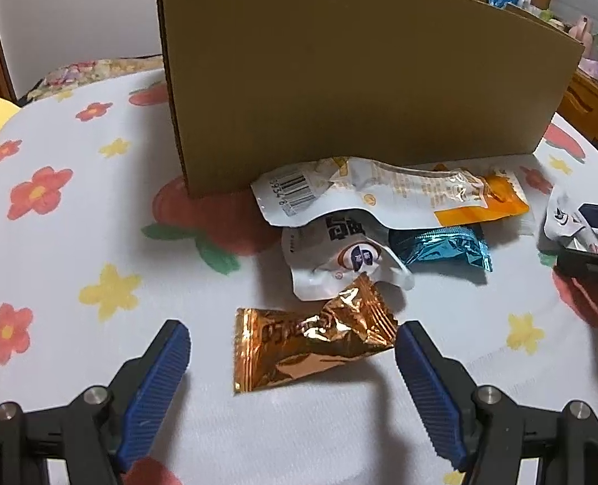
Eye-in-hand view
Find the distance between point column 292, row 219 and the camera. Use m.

0.140

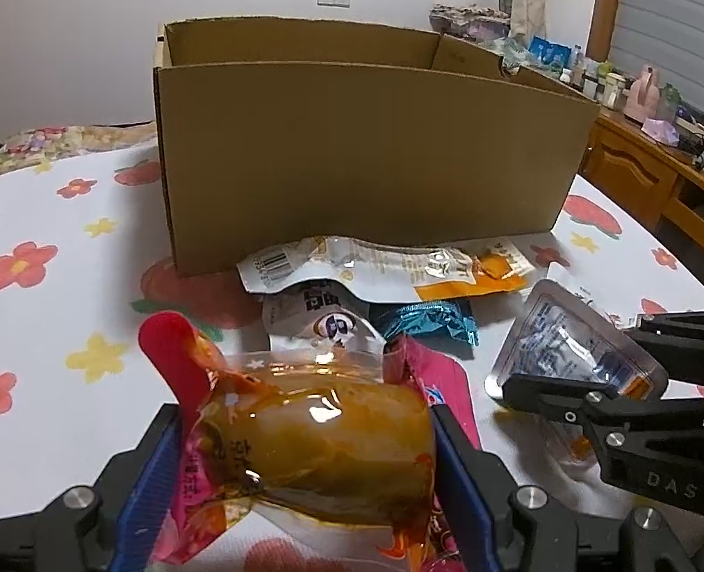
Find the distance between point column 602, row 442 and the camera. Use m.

0.128

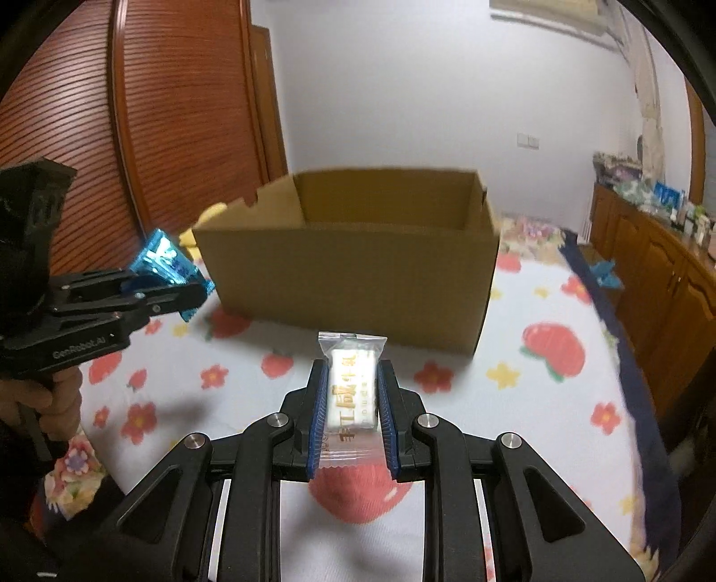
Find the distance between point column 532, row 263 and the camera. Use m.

0.348

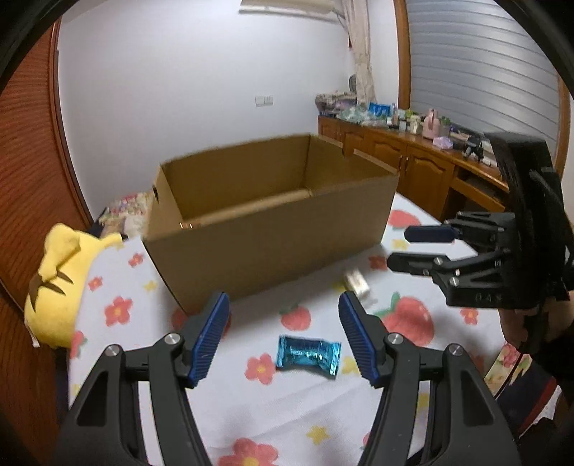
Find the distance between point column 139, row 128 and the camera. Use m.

1.427

